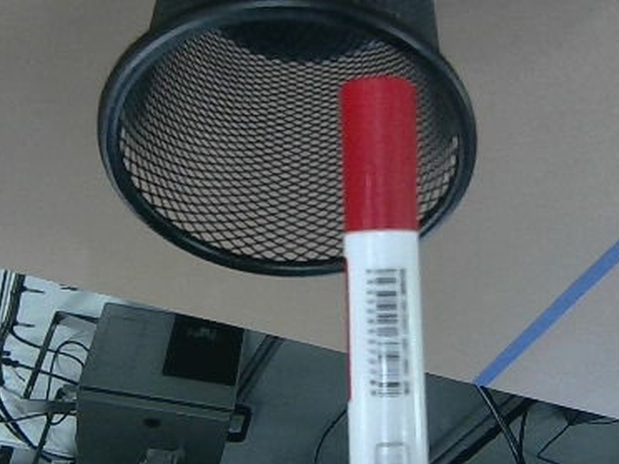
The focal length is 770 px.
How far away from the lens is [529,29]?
27.8 cm

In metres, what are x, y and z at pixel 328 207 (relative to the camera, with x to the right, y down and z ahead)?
(0.006, -0.008, 0.250)

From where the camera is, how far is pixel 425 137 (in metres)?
0.22

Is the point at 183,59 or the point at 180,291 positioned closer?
the point at 183,59

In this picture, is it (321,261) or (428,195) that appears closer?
(428,195)

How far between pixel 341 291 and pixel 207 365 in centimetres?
125.9

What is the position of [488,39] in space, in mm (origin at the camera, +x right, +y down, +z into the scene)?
(66, -72, 282)

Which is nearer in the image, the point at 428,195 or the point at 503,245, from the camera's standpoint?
the point at 428,195

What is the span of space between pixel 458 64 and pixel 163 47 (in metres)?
0.14

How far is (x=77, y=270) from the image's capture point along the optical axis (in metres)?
0.39

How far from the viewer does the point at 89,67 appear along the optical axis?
0.978 feet

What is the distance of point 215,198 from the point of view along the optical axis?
0.24 metres

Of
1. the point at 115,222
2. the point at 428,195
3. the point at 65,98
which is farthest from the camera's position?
the point at 115,222

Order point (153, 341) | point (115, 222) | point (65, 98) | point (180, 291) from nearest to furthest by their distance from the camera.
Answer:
1. point (65, 98)
2. point (115, 222)
3. point (180, 291)
4. point (153, 341)

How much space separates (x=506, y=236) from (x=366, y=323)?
0.23 metres

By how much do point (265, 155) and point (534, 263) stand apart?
6.98 inches

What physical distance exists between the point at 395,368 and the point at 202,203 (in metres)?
0.11

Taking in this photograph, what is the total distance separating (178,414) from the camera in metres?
1.54

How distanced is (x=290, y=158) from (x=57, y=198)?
14.3 centimetres

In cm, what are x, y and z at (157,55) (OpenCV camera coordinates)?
(-3.7, -4.3, 18.7)

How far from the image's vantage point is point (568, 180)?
1.096 feet

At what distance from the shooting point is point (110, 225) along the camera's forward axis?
1.196 ft

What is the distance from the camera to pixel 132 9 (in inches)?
10.96
